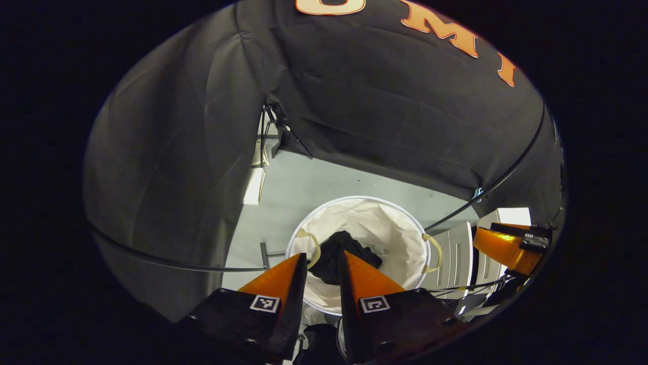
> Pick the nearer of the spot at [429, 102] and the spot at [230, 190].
spot at [429, 102]
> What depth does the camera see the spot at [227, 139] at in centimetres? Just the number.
61.7
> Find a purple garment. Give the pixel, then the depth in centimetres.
not in this picture
